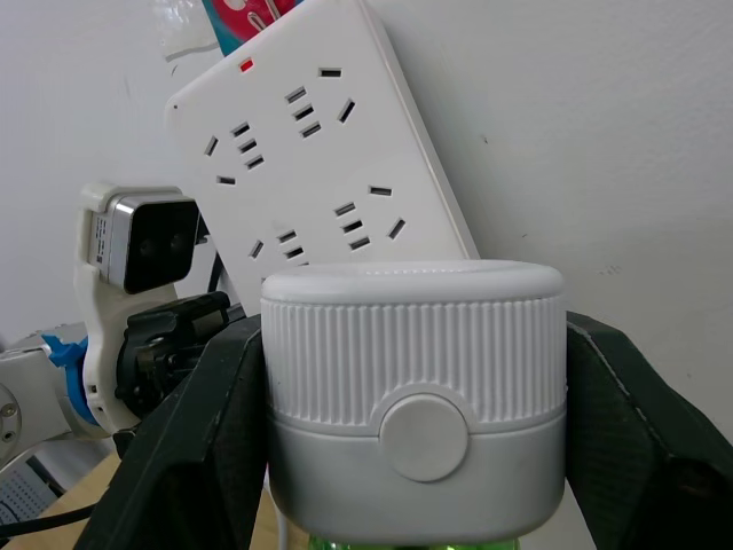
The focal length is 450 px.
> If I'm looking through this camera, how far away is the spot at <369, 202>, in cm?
roughly 18 centimeters
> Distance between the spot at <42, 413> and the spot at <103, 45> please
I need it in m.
roughly 0.24 meters
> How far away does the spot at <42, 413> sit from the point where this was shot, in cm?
roughly 23 centimeters
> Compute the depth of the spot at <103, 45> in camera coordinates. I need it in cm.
roughly 30 centimeters
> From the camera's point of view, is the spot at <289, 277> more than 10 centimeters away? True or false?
false
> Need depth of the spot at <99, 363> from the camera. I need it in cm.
roughly 20 centimeters
